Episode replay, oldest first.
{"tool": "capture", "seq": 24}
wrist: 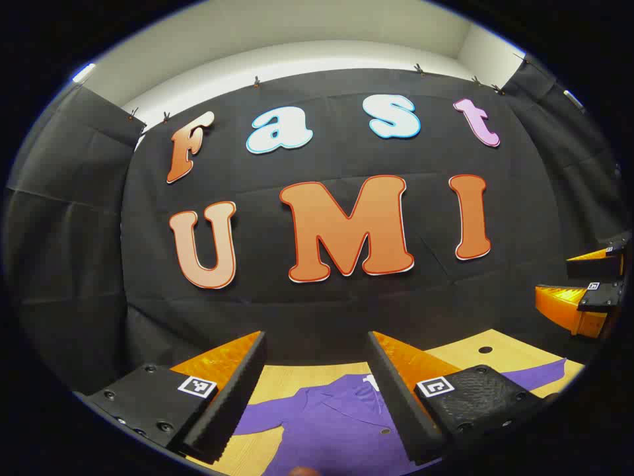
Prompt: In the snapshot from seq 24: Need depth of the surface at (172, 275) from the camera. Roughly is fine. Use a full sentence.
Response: The camera sees the surface at (172, 275) at a depth of 27 inches.

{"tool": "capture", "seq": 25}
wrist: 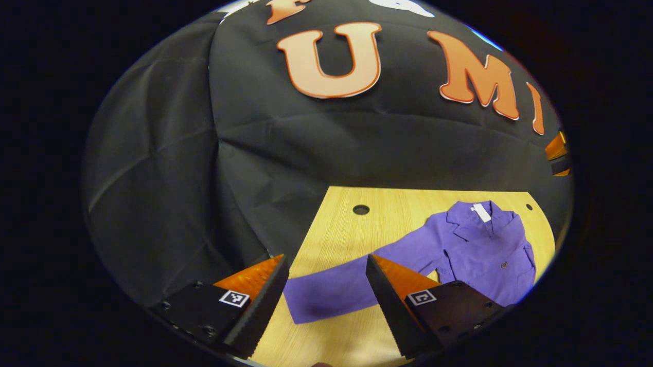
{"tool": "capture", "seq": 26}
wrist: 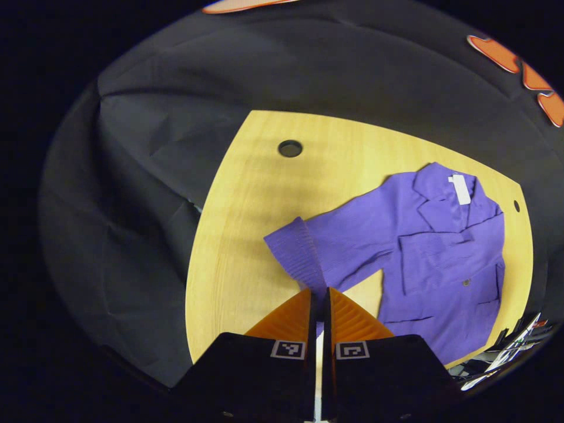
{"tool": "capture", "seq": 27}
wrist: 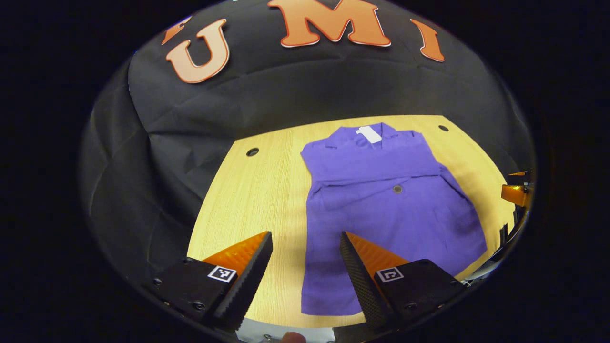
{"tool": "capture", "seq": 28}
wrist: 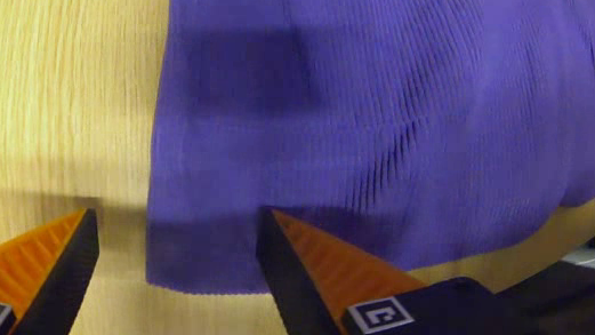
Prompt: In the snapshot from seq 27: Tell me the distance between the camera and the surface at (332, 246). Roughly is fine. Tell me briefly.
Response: The surface at (332, 246) sits 11 inches from the camera.

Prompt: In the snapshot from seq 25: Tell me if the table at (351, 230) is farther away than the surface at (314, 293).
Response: Yes.

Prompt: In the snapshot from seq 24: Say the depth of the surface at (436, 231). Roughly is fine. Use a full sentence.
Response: The surface at (436, 231) has a depth from the camera of 23 inches.

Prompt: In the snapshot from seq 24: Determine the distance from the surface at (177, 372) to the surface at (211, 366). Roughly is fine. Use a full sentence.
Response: The distance from the surface at (177, 372) to the surface at (211, 366) is 1 inch.

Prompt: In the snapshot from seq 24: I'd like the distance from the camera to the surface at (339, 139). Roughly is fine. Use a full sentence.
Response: From where the picture was taken, the surface at (339, 139) is about 24 inches away.

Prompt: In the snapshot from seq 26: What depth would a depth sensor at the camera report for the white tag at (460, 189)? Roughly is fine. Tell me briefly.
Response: The white tag at (460, 189) sits 13 inches from the camera.

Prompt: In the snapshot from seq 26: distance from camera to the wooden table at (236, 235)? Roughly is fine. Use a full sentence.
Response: Relative to the camera, the wooden table at (236, 235) sits at a depth of 14 inches.

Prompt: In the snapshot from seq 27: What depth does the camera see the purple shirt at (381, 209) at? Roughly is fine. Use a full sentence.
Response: From the lens, the purple shirt at (381, 209) is about 12 inches away.

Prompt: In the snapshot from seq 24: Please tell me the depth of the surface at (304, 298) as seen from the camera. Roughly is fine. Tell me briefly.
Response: The surface at (304, 298) sits 25 inches from the camera.

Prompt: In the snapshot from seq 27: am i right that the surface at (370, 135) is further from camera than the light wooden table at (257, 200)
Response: Yes.

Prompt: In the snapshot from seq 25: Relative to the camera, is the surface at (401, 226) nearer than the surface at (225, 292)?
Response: No.

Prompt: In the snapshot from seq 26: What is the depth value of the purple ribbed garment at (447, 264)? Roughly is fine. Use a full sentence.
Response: The depth of the purple ribbed garment at (447, 264) is 11 inches.

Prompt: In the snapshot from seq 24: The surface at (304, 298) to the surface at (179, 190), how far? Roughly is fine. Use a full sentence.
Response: The segment joining the surface at (304, 298) and the surface at (179, 190) has a length of 26 inches.

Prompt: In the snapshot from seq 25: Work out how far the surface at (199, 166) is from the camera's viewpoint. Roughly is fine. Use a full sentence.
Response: Relative to the camera, the surface at (199, 166) sits at a depth of 20 inches.

